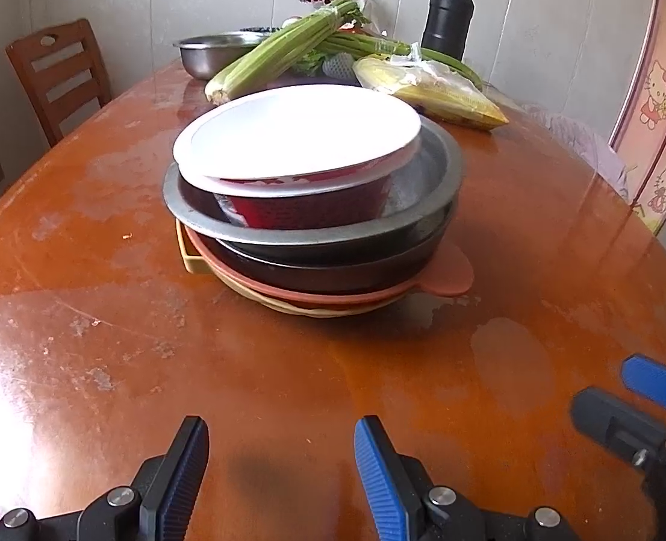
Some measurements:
- Locate a red bowl with one point. It may not be in the frame, in which case answer unknown.
- [309, 208]
- please estimate depth for the point at [182, 318]
- I'd estimate 0.163 m.
- The table at [107, 379]: less than 0.2 m from camera? Return a boolean. It may not be in the frame, in which case answer unknown.
- True
- 0.27 m: is the orange plate at [454, 279] farther than that from the camera? Return a boolean. It may not be in the frame, in which case answer unknown.
- False
